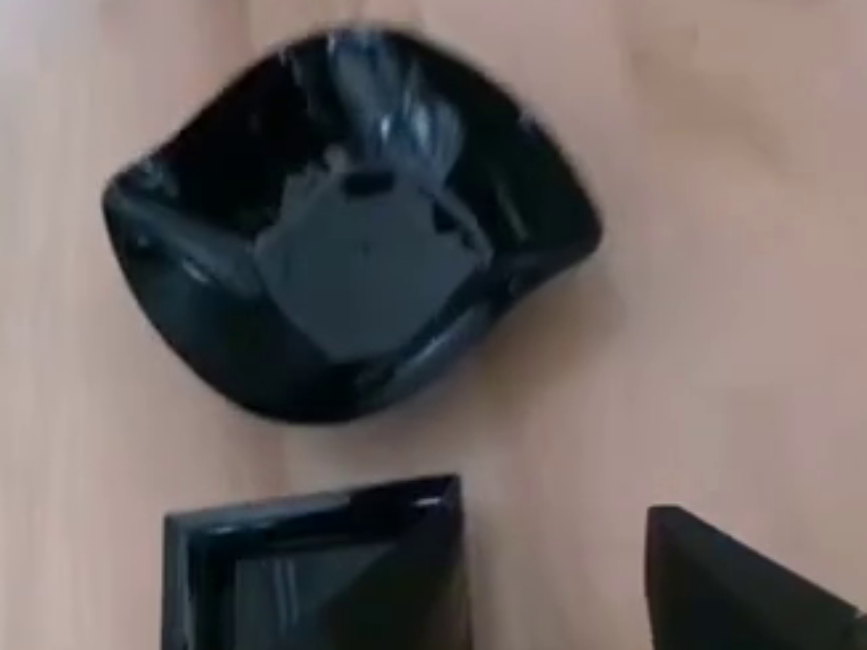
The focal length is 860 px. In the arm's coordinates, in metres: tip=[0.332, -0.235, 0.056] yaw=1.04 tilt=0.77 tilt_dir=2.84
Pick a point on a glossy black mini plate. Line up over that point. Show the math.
Glossy black mini plate: pixel (361, 205)
Spot straight below the gripper: (606, 621)
Gap right in the image ~ -0.043 m
Gap up in the image ~ 0.083 m
Image right, in the arm's axes = (cos(yaw), sin(yaw)) = (cos(1.04), sin(1.04)) = (0.506, 0.862)
Image up, in the arm's axes = (-sin(yaw), cos(yaw)) = (-0.862, 0.506)
Move = gap right * image right + gap up * image up = -0.043 * (0.506, 0.862) + 0.083 * (-0.862, 0.506) = (-0.093, 0.005) m
New position = tip + move = (0.332, -0.235) + (-0.093, 0.005) = (0.239, -0.230) m
Length of the move = sqrt((-0.093)**2 + 0.005**2) = 0.093 m
Lined up before moving (within 0.02 m)? 0.093 >= 0.02, so no
